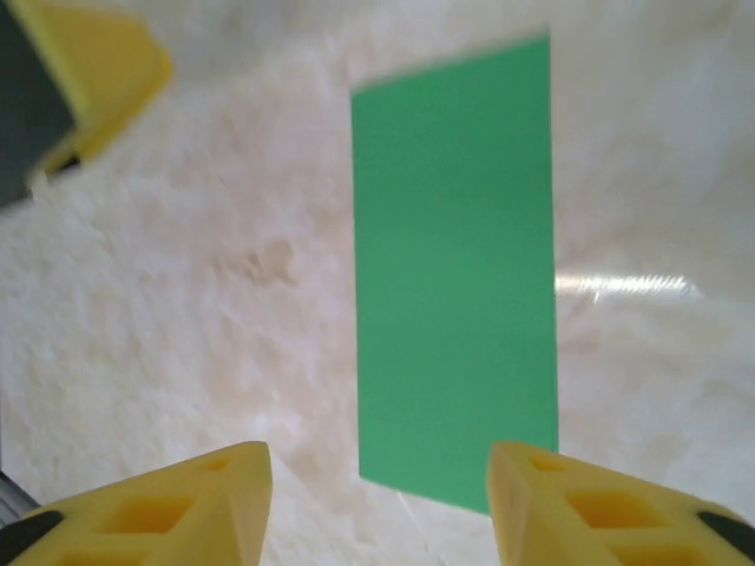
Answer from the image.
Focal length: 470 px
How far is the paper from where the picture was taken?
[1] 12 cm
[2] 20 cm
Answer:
2
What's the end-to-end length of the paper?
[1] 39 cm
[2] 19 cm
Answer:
2
